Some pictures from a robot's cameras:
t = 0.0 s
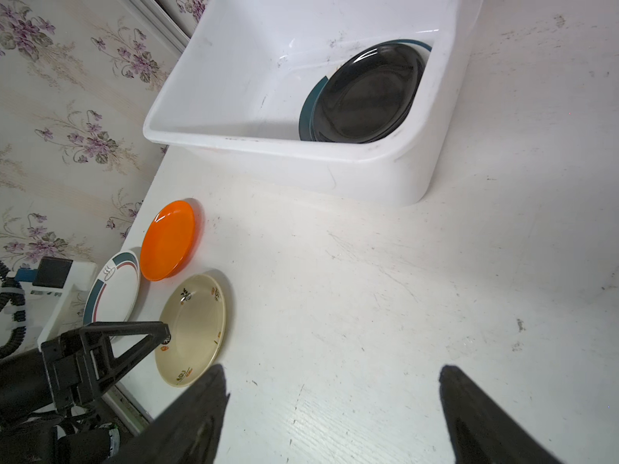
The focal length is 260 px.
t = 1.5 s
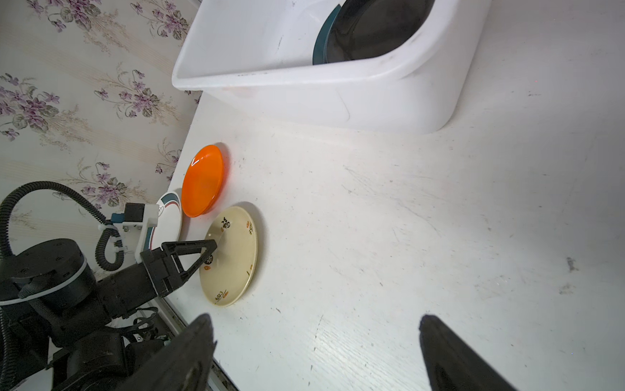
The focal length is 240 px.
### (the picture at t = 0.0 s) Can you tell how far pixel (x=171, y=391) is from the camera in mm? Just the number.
411

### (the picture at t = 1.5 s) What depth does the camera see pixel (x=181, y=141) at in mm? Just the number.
714

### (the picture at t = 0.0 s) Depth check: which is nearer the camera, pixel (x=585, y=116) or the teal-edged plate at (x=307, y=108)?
pixel (x=585, y=116)

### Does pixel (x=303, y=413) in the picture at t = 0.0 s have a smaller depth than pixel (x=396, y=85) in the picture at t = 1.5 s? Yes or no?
No

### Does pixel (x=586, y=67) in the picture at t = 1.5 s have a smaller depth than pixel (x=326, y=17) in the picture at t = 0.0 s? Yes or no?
Yes

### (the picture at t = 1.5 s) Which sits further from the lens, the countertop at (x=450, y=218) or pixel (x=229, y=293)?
pixel (x=229, y=293)

